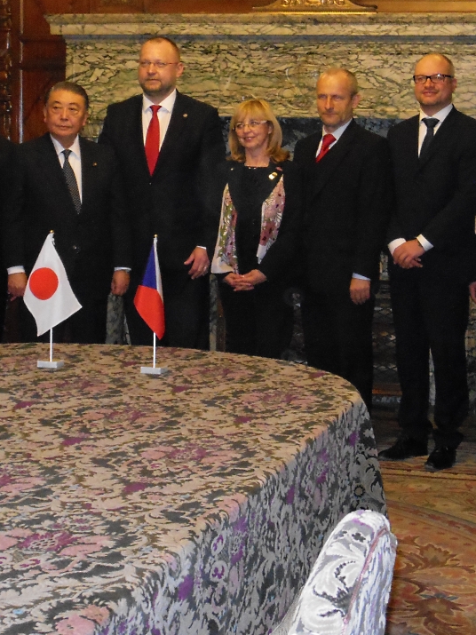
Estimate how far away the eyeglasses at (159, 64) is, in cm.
697.9
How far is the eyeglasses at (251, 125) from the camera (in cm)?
689.9
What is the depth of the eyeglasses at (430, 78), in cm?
658.1
